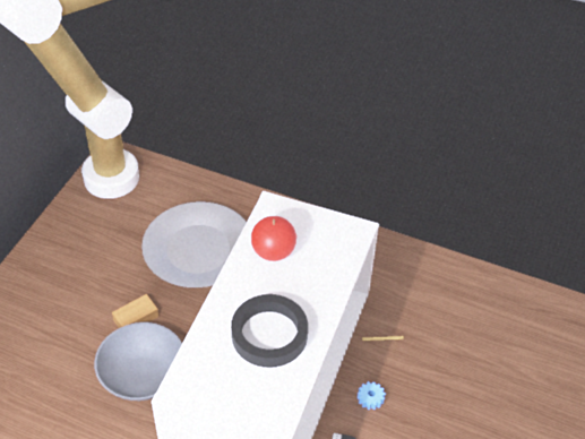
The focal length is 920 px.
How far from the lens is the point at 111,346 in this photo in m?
1.396

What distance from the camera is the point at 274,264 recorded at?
4.346 feet

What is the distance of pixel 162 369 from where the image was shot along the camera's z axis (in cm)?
139.8

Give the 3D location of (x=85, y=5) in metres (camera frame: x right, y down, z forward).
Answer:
(-0.305, -0.316, 1.349)

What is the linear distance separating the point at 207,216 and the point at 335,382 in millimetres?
386

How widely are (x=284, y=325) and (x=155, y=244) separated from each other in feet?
1.253

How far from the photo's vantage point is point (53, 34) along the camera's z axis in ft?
4.381

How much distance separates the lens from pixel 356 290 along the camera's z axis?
1.494 m

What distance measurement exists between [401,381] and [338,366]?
97 mm

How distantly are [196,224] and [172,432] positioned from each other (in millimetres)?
465

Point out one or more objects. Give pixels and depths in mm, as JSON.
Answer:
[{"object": "bowl", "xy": [136, 360], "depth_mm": 1407}, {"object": "block", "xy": [136, 312], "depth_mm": 1445}, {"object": "plate", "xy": [191, 242], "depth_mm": 1565}]

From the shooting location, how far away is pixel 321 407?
1353 millimetres

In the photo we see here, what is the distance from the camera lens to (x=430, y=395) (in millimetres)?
1385

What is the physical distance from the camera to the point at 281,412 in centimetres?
116.7

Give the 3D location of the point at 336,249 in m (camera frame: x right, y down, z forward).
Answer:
(0.064, 0.044, 1.346)
